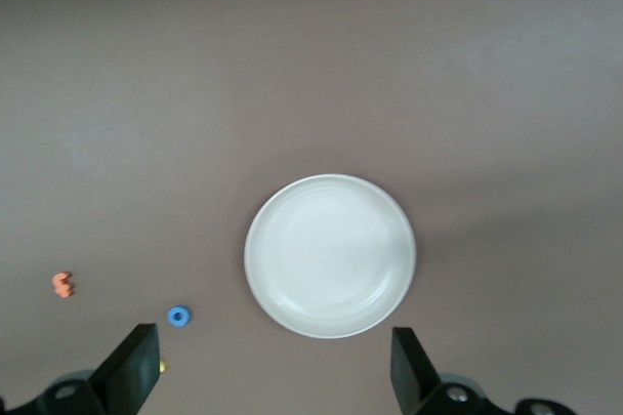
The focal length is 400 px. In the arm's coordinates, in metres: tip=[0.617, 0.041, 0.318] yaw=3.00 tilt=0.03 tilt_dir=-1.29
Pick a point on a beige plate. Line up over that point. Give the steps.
Beige plate: at (329, 255)
Going straight down, the gripper lands at: (297, 218)
Offset right in the picture ≈ 0.039 m
Offset up in the picture ≈ -0.046 m
Picture right, in the arm's axes = (cos(yaw), sin(yaw)) = (cos(3.00), sin(3.00)) = (-0.990, 0.141)
Picture up, in the arm's axes = (-sin(yaw), cos(yaw)) = (-0.141, -0.990)
Move = offset right × picture right + offset up × picture up = 0.039 × (-0.990, 0.141) + (-0.046) × (-0.141, -0.990) = (-0.032, 0.051) m
Target = tip + move = (0.617, 0.041) + (-0.032, 0.051) = (0.585, 0.092) m
Length of the move = √((-0.032)² + 0.051²) = 0.060 m
Lined up before the move (within 0.02 m)? 0.060 ≥ 0.02, so no
